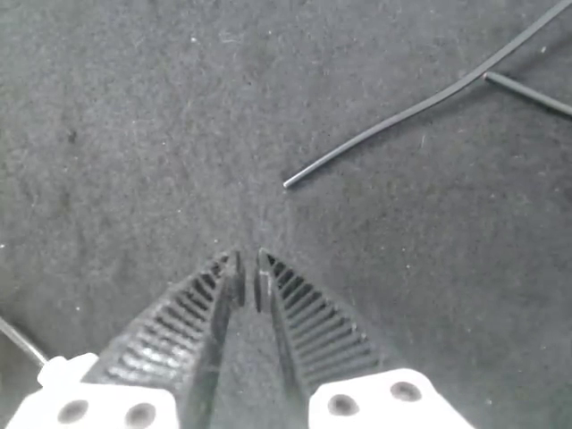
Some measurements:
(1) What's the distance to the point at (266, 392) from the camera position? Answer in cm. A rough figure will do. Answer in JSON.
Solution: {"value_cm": 15}
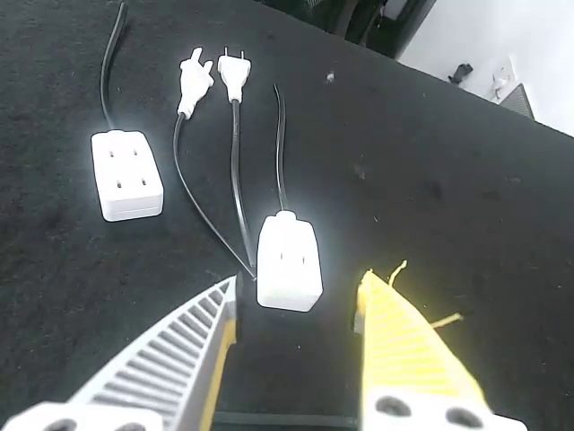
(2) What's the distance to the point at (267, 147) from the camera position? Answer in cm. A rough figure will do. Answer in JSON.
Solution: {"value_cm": 27}
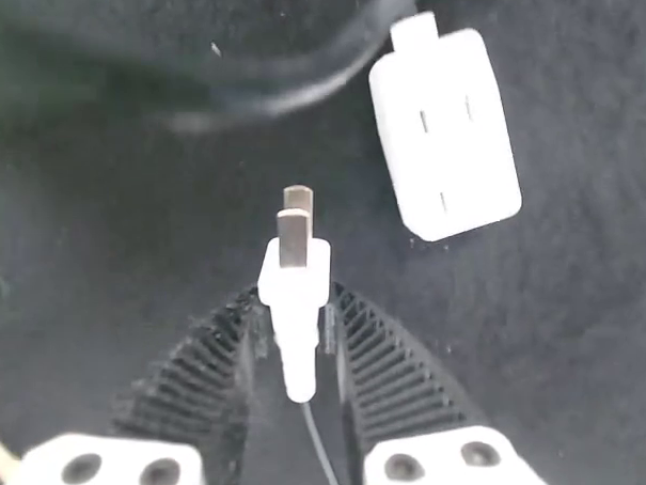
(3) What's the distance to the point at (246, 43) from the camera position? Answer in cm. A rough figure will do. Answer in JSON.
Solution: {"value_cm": 13}
